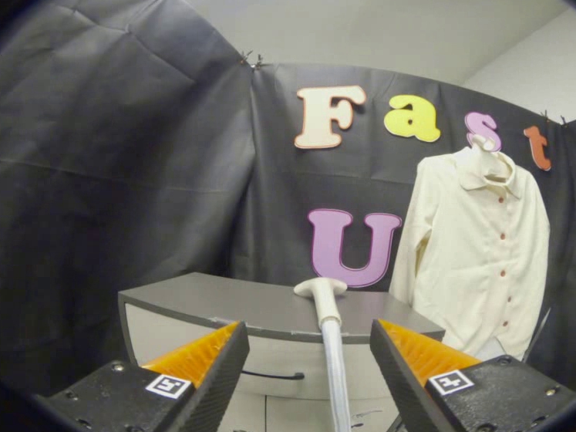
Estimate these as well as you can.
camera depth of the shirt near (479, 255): 0.432 m.
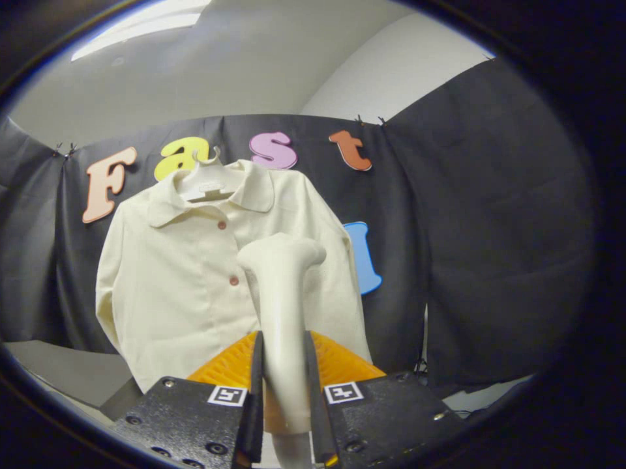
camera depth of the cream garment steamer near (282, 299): 0.144 m.
